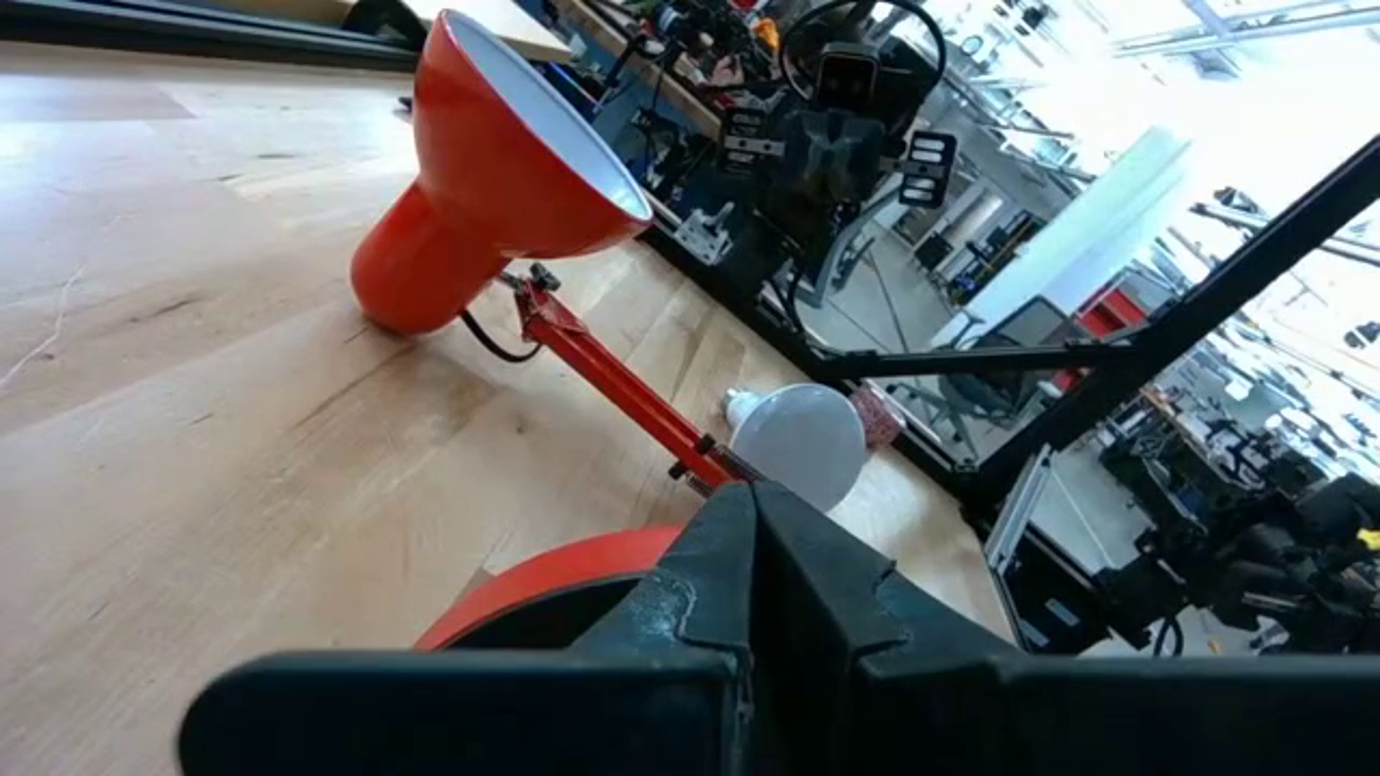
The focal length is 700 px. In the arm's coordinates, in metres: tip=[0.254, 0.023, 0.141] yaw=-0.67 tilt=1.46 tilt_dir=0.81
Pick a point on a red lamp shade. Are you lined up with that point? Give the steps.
Red lamp shade: pixel (525, 190)
Spot straight below the gripper: below the picture
Offset right in the picture ≈ -0.067 m
Offset up in the picture ≈ 0.181 m
Picture right, in the arm's axes = (cos(yaw), sin(yaw)) = (cos(-0.67), sin(-0.67)) = (0.784, -0.621)
Picture up, in the arm's axes = (-sin(yaw), cos(yaw)) = (0.621, 0.784)
Move = offset right × picture right + offset up × picture up = -0.067 × (0.784, -0.621) + 0.181 × (0.621, 0.784) = (0.060, 0.184) m
New position = tip + move = (0.254, 0.023) + (0.060, 0.184) = (0.314, 0.207) m
Length of the move = √(0.060² + 0.184²) = 0.194 m
Lined up (within 0.02 m)? 0.194 ≥ 0.02, so no
